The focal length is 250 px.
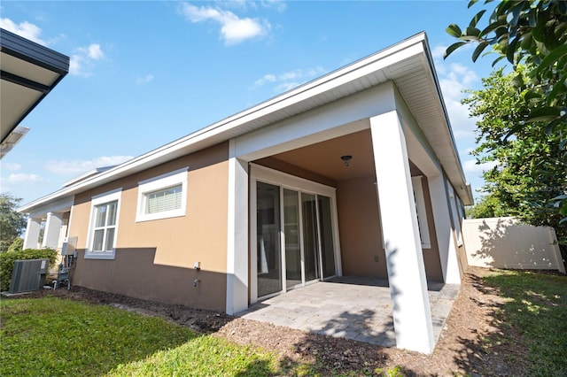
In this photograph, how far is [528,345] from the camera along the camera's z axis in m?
3.05

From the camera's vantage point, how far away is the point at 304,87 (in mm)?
3719

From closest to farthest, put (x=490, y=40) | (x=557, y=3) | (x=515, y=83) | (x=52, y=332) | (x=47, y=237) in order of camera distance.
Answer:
1. (x=557, y=3)
2. (x=490, y=40)
3. (x=515, y=83)
4. (x=52, y=332)
5. (x=47, y=237)

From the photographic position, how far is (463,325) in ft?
12.1

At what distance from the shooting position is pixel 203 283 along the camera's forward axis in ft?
16.3

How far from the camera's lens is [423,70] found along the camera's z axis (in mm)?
3191

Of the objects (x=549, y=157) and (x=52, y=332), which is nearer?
(x=549, y=157)

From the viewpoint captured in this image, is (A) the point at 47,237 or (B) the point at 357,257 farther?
(A) the point at 47,237

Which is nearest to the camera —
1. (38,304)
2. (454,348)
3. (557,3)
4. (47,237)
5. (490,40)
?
(557,3)

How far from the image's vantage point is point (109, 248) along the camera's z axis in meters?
7.66

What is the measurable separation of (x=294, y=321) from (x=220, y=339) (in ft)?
3.71

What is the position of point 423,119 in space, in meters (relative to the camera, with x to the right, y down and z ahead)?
(2.45, -1.22, 4.45)

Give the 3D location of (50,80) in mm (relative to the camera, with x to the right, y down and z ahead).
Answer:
(-2266, -1049, 2467)

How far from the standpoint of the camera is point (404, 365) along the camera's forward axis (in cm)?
258

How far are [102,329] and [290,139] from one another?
4.31 meters

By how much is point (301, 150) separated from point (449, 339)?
13.2 feet

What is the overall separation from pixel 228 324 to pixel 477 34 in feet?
14.7

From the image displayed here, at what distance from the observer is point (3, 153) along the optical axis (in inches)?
176

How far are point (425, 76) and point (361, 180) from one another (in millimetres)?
4913

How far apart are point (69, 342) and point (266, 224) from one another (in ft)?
11.9

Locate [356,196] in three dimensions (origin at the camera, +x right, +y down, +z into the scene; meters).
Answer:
(2.33, 0.27, 8.07)

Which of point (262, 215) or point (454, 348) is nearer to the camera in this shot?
point (454, 348)

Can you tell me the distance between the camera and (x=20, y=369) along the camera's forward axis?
2.89m
